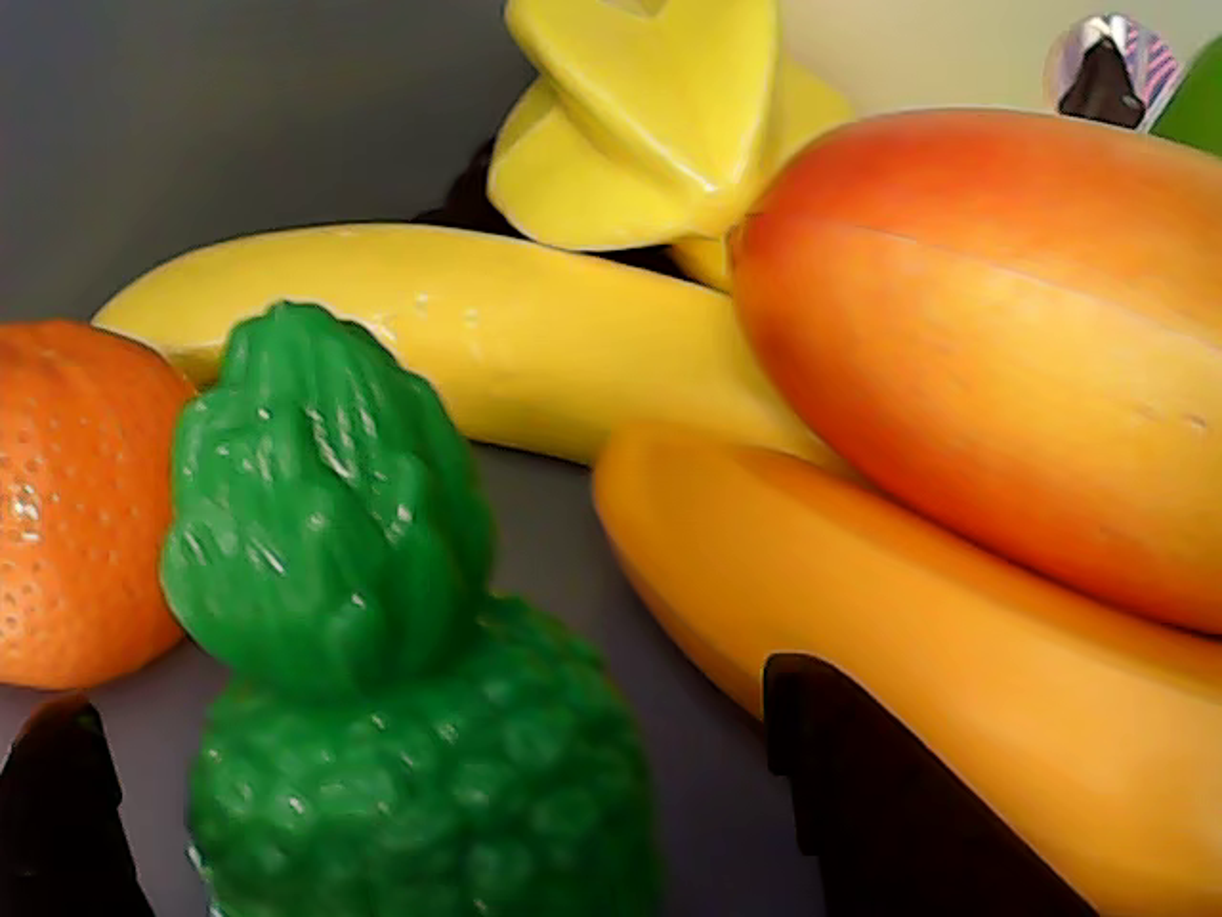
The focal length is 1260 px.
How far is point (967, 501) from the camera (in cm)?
13.6
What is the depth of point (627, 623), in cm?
17.8
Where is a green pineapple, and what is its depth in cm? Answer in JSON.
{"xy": [382, 709], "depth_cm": 9.4}
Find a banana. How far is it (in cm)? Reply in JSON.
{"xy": [457, 335], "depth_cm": 19.4}
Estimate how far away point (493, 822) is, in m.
0.09
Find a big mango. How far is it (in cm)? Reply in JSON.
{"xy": [991, 346], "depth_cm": 12.7}
